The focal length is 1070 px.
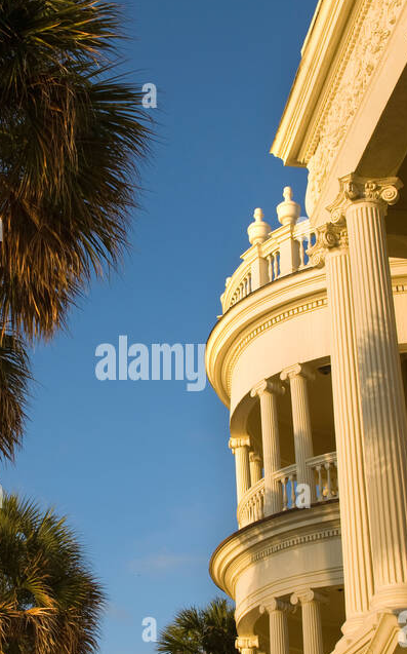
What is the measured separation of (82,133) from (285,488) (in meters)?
12.8

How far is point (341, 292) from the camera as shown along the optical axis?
13.5 m

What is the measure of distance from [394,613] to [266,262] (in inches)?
583

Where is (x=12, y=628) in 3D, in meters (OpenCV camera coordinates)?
(-3.92, 6.21, 21.47)

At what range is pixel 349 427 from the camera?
12.4m

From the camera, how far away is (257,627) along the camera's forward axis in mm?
22091

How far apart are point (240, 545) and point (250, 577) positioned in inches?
27.0

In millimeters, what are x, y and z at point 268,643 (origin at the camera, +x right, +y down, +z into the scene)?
(1402, 6806, 22691)

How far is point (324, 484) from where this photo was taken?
2059 centimetres

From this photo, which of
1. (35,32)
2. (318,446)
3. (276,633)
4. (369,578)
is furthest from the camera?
(318,446)

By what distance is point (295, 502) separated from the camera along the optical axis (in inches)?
800

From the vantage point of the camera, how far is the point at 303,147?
15.2 meters

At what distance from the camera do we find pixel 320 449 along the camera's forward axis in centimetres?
2625

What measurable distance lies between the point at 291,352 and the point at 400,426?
35.9ft

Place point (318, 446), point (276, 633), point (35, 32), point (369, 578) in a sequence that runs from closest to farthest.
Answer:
point (35, 32), point (369, 578), point (276, 633), point (318, 446)

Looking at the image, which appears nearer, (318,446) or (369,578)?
(369,578)

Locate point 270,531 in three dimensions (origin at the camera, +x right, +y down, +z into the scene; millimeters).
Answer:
(1292, 3946, 20512)

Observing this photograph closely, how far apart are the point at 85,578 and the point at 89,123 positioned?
15805 mm

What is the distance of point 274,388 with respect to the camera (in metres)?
22.7

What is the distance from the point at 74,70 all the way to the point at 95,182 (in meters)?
1.08

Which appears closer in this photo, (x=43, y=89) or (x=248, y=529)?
(x=43, y=89)

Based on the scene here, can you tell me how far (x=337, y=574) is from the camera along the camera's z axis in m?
19.4

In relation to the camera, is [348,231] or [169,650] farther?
[169,650]
